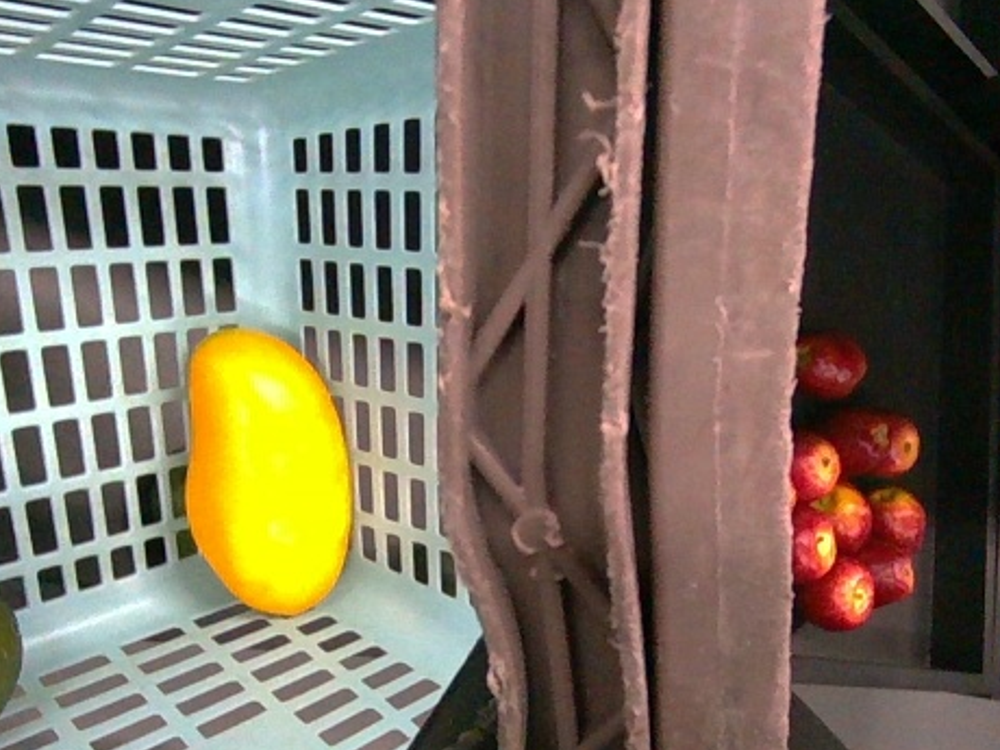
Would you say the yellow mango is wider than 4 cm? (yes/no)
Answer:
yes
Looking at this photo, what's the depth of the yellow mango? No need to be exact. Reply in plain English.
Answer:
Maybe 31 cm.
The yellow mango — how long is it? No need to be exact. Reply in plain English.
Answer:
11 cm or so.
